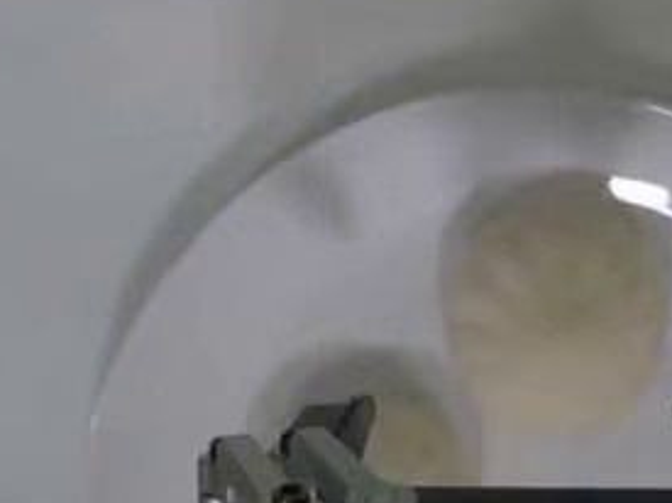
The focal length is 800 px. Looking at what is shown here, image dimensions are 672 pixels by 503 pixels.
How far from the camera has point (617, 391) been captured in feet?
0.928

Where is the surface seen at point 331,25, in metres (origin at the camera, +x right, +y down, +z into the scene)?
(-0.001, -0.081, 0.291)

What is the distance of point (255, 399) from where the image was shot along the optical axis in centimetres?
29.4

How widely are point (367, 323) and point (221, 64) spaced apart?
0.348 feet

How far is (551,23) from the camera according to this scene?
281 mm

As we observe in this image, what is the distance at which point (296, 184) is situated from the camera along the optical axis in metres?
0.275

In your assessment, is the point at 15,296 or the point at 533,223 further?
the point at 15,296

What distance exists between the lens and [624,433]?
11.18 inches

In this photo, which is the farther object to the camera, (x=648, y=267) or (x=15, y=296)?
(x=15, y=296)

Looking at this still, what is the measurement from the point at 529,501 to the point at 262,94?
0.186 meters

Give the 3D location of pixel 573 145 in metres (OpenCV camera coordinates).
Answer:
(0.079, -0.035, 0.258)

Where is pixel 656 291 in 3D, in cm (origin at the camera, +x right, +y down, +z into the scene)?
(11.6, 1.5, 27.6)

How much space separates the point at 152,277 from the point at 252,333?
43 mm

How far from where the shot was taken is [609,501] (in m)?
0.153

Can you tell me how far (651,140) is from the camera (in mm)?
251

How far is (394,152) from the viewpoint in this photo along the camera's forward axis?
26.3cm

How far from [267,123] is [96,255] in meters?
0.076

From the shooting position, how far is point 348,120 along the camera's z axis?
0.292 meters

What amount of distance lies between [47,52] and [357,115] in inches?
4.36

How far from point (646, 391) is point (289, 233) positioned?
14.1 cm

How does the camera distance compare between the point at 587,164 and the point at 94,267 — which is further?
the point at 94,267
